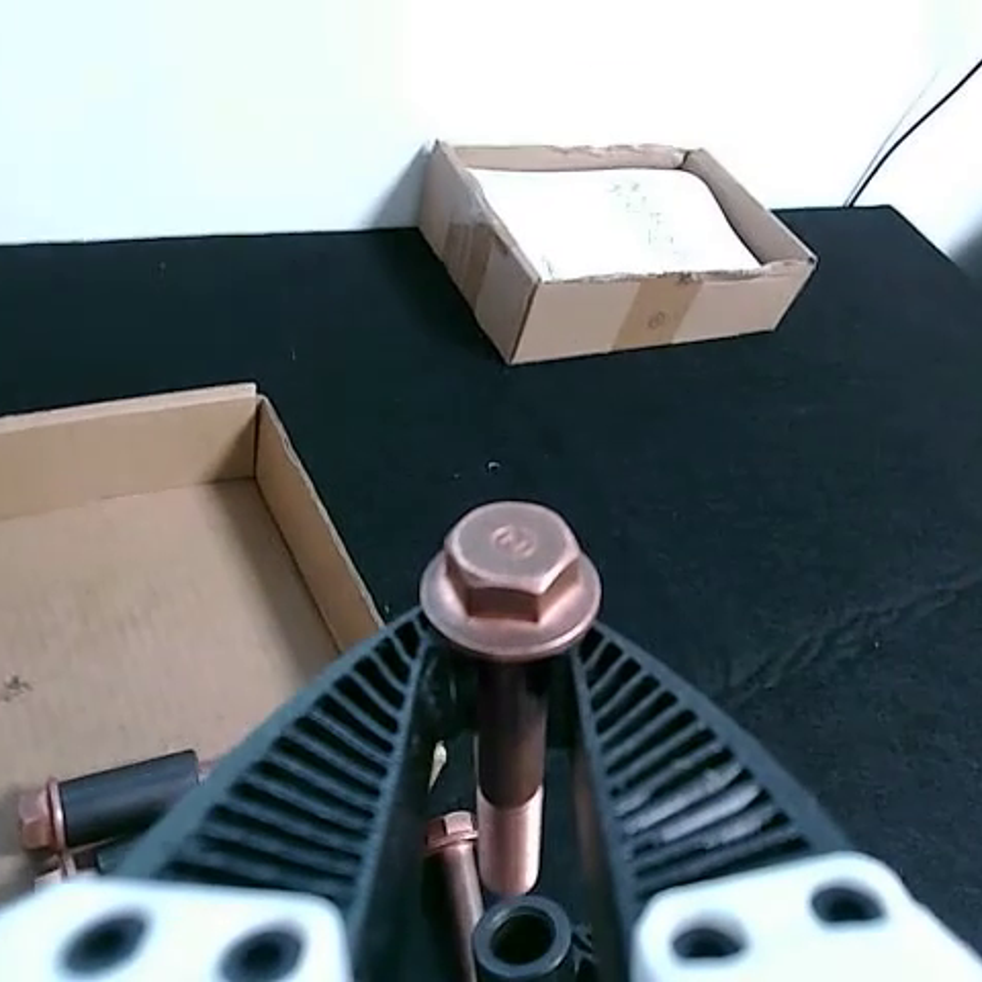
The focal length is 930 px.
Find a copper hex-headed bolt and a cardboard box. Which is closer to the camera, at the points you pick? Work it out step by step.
Copper hex-headed bolt: pixel (510, 592), depth ≈ 10.8 cm
Cardboard box: pixel (537, 318), depth ≈ 40.3 cm
Compare the depths: 10.8 < 40.3
Closer: copper hex-headed bolt
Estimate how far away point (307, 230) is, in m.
0.44
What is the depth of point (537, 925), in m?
0.16
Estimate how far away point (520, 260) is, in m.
0.39
